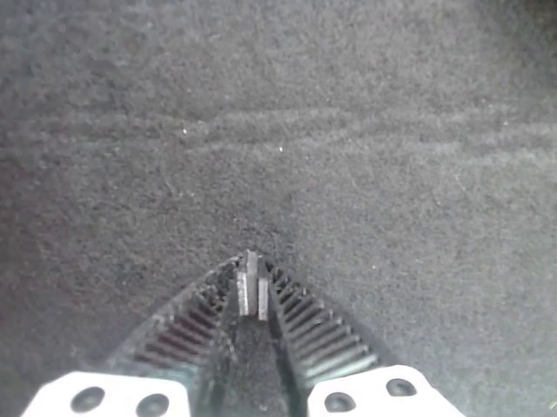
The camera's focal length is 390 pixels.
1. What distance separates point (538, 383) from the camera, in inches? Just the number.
4.7
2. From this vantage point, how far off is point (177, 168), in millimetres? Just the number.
137
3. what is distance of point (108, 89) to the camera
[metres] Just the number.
0.136
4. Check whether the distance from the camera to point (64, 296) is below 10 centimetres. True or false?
false
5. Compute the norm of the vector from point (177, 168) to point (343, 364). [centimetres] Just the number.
8.3
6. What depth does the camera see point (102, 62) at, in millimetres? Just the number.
135
